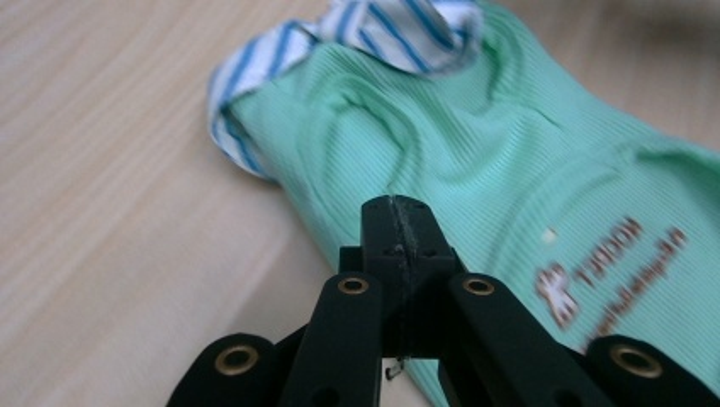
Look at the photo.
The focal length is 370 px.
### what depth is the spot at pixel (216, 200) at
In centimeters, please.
16 cm.

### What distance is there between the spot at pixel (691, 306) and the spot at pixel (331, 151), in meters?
Close to 0.17 m.

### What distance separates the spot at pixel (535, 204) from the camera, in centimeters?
It's roughly 17 cm from the lens.

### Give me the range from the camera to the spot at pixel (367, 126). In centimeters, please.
17 cm or so.

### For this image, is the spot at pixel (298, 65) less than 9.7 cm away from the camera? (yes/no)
No

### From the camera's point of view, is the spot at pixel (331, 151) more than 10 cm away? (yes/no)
Yes

